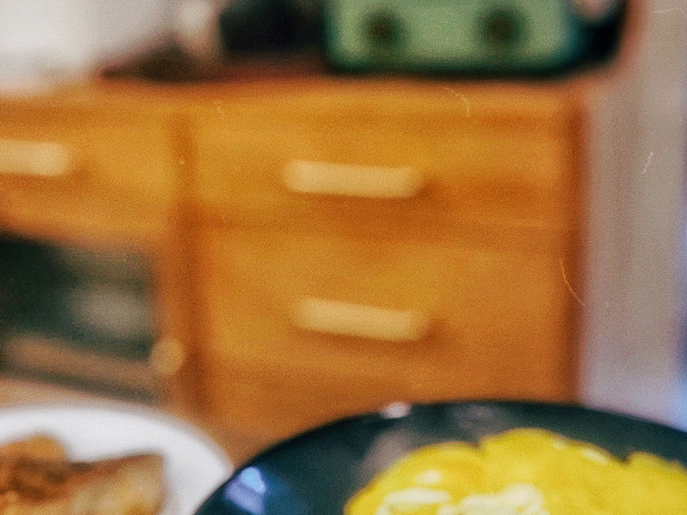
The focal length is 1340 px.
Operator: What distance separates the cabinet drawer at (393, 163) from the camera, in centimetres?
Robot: 116.7 centimetres
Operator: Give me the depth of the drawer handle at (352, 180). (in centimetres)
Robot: 118.7 centimetres
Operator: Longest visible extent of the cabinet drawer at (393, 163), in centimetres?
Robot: 33.0 centimetres
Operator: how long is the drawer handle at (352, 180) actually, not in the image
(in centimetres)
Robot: 12.3 centimetres
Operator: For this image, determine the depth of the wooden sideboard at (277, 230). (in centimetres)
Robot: 123.7 centimetres
